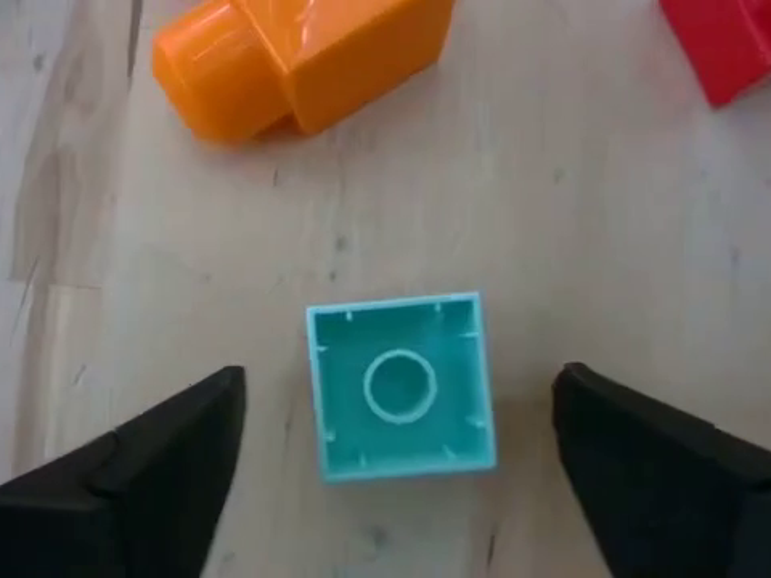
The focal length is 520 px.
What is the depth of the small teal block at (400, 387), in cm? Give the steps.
True size ≈ 3.1 cm
Edges: (314, 395), (488, 380)
Size in pixels = √((488 - 314)² + (395 - 380)²) = 175 px
Depth = focal length · true size / size in pixels = 520 · 3.1 / 175 = 9.2 cm
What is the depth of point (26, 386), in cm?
11.8
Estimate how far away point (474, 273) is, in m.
0.118
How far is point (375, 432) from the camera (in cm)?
9.6
